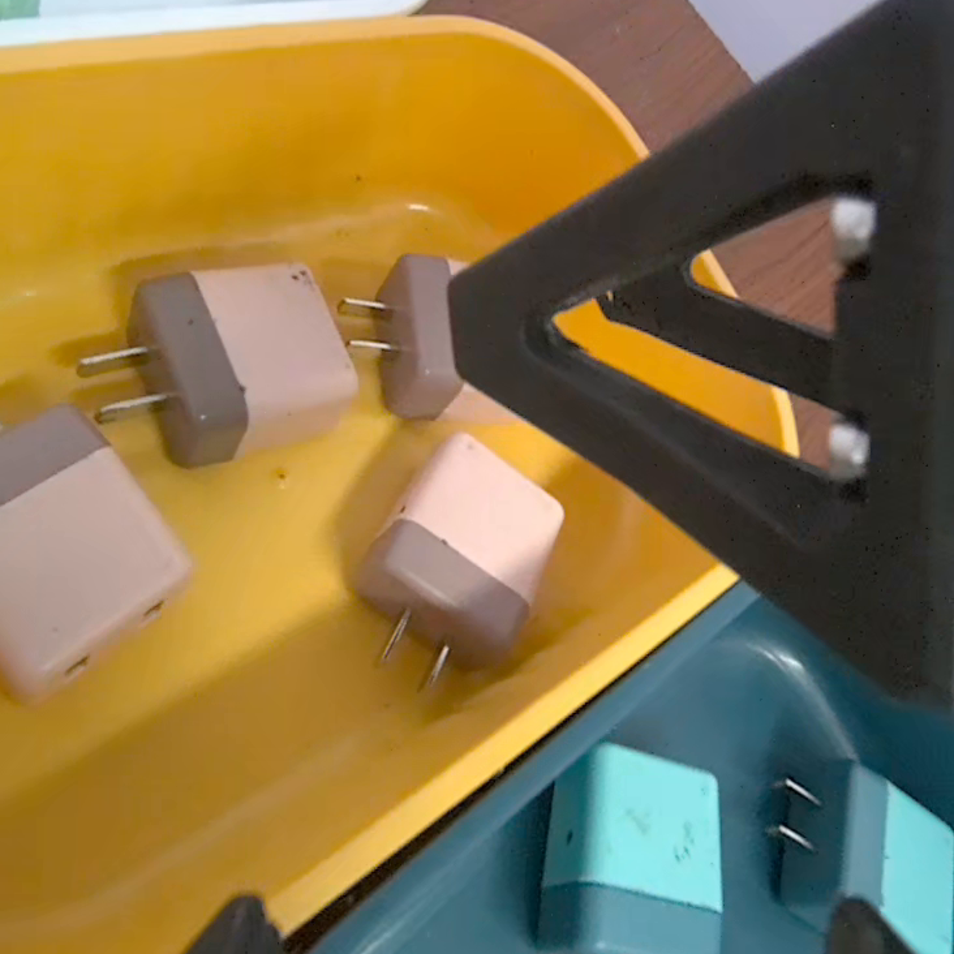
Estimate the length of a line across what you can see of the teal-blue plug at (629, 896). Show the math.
Actual size: about 4.4 cm
Opposite edges: (541, 890), (722, 904)
Size in pixels = sqrt((722 - 541)^2 + (904 - 890)^2) = 182 px
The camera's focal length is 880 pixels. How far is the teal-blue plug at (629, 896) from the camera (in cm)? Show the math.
Distance = focal length * actual size / size in pixels = 880 * 4.4 / 182 = 21.3 cm
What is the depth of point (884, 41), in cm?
8.4
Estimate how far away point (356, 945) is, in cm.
14.2
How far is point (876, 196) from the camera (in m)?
0.09
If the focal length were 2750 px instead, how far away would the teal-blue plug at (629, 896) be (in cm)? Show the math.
Distance = focal length * actual size / size in pixels = 2750 * 4.4 / 182 = 66.5 cm
